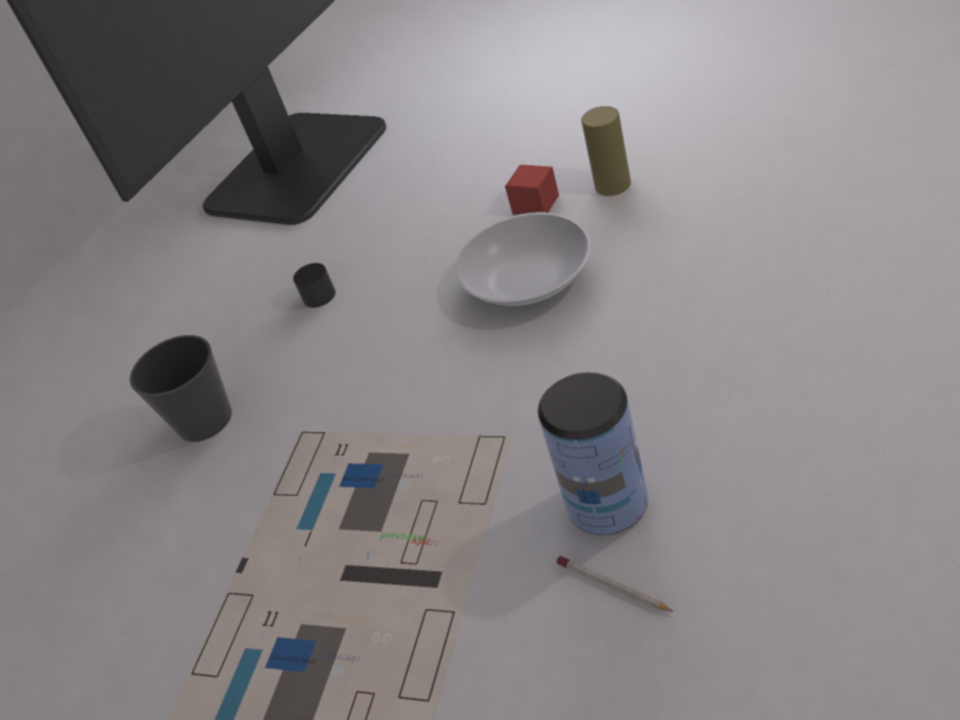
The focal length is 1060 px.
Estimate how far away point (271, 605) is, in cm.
85.5
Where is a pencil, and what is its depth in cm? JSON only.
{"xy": [612, 584], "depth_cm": 78.4}
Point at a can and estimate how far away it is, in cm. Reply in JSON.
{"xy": [594, 452], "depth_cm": 75.3}
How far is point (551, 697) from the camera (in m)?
0.738
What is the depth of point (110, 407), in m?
1.089
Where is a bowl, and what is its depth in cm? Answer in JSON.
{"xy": [523, 258], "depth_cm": 109.3}
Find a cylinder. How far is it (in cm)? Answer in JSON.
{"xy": [606, 150], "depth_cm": 110.0}
